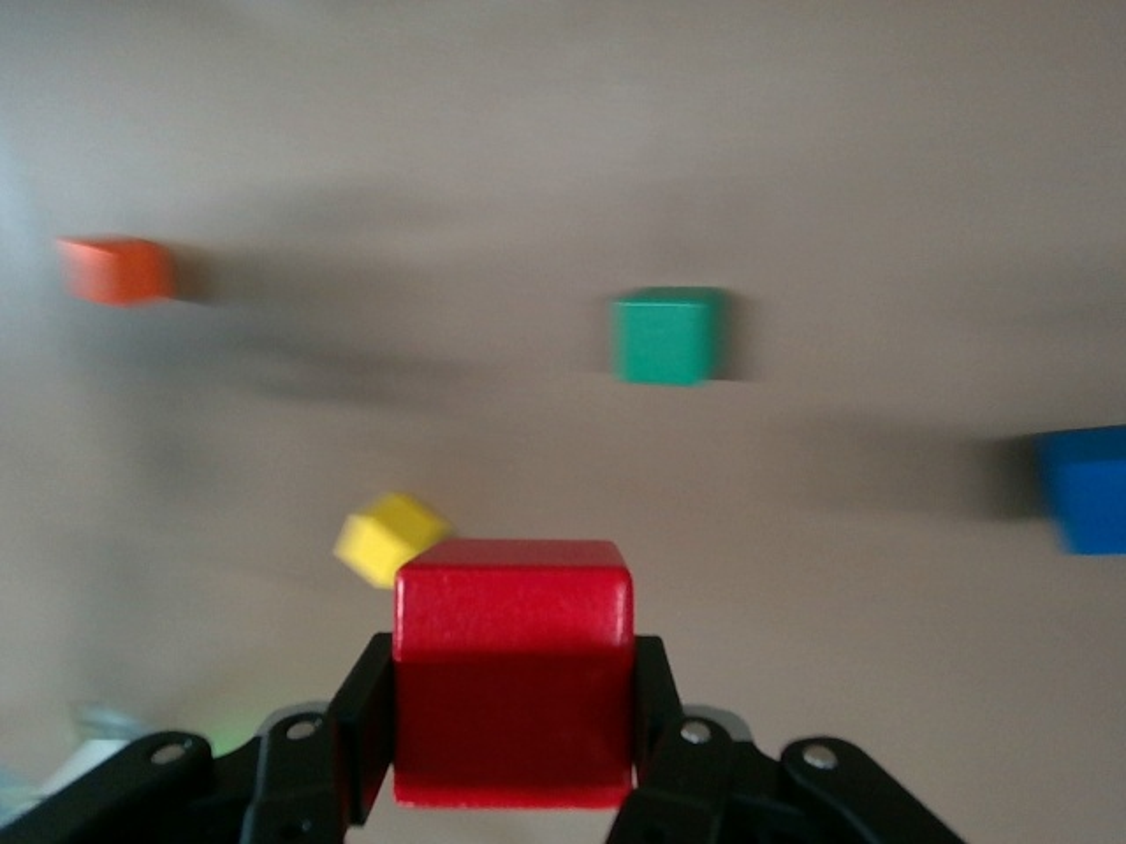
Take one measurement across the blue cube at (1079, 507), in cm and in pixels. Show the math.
Physical size ~ 6.5 cm
Edges: (1079, 429), (1079, 554)
Apparent size = 554 - 429 = 125 px
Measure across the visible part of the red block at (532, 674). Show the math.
Physical size ~ 4.9 cm
Edges: (394, 674), (632, 674)
Apparent size = 632 - 394 = 238 px
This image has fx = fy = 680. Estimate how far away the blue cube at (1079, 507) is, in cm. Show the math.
Distance from the camera = focal length * physical size / apparent size = 680 * 6.5 / 125 = 35.4 cm
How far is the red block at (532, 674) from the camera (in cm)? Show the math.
Distance from the camera = focal length * physical size / apparent size = 680 * 4.9 / 238 = 14.0 cm
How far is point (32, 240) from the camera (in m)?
0.667
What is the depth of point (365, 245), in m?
0.505
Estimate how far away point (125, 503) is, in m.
0.746
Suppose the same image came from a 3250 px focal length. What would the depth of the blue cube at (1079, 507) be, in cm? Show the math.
Distance from the camera = focal length * physical size / apparent size = 3250 * 6.5 / 125 = 169.0 cm
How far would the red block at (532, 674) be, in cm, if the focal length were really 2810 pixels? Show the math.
Distance from the camera = focal length * physical size / apparent size = 2810 * 4.9 / 238 = 57.9 cm
